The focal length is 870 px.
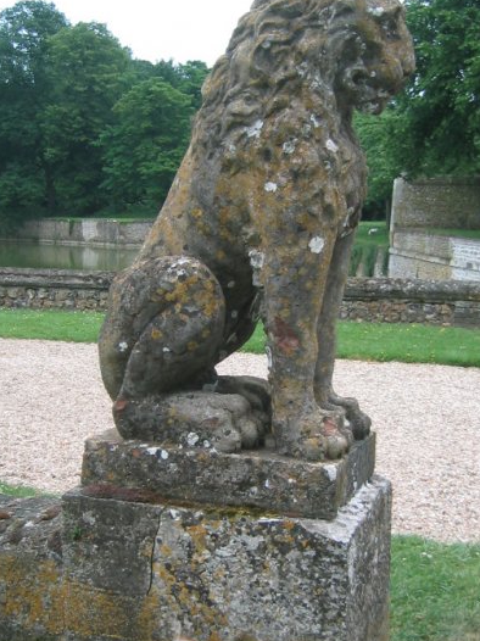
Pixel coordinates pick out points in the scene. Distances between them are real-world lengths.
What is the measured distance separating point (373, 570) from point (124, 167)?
48.0 meters

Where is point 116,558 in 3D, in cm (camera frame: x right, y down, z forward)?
(-41, 79, 284)

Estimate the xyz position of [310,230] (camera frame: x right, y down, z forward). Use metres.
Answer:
(0.23, -0.29, 2.81)

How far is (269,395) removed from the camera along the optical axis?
3.08 meters

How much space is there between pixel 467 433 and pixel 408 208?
27.9 metres

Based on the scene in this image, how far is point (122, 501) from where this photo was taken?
2838 mm

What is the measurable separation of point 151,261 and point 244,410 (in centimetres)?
60

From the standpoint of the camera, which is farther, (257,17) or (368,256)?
(368,256)

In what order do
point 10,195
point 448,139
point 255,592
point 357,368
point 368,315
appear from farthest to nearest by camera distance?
point 10,195
point 448,139
point 368,315
point 357,368
point 255,592

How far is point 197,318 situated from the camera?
291 centimetres

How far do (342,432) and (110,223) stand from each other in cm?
4177

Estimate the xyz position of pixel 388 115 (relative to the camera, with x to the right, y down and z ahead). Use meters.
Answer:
(6.06, -8.37, 35.96)

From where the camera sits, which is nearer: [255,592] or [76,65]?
[255,592]

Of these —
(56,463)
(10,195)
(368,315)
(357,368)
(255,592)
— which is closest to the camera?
(255,592)

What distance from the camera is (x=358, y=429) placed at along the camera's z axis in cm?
316

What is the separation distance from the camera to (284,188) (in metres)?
2.80

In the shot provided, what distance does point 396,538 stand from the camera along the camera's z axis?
17.9 ft

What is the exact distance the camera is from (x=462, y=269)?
80.6 ft

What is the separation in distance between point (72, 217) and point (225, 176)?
49.1m

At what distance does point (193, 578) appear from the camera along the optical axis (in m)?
2.73

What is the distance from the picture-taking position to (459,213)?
1361 inches

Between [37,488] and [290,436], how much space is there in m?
4.16

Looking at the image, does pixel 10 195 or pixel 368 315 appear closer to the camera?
pixel 368 315
